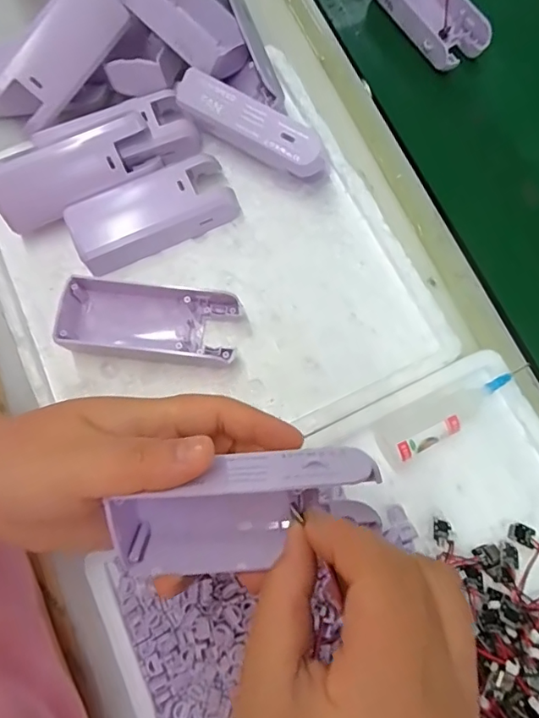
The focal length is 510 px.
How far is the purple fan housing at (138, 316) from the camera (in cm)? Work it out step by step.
Edge pixels: (60, 299), (243, 320)
Physical span: about 11.5 cm
Span in pixels = sqrt((243 - 60)^2 + (320 - 299)^2) = 184 px
Depth = focal length * physical span / span in pixels = 510 * 11.5 / 184 = 31.9 cm
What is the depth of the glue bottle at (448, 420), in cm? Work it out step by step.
Edge pixels: (381, 452), (509, 373)
Physical span: about 8.9 cm
Span in pixels = sqrt((509 - 381)^2 + (452 - 373)^2) = 150 px
Depth = focal length * physical span / span in pixels = 510 * 8.9 / 150 = 30.3 cm
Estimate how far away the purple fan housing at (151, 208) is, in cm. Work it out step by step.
Edge pixels: (74, 247), (227, 184)
Physical span: about 11.1 cm
Span in pixels = sqrt((227 - 74)^2 + (247 - 184)^2) = 165 px
Depth = focal length * physical span / span in pixels = 510 * 11.1 / 165 = 34.3 cm
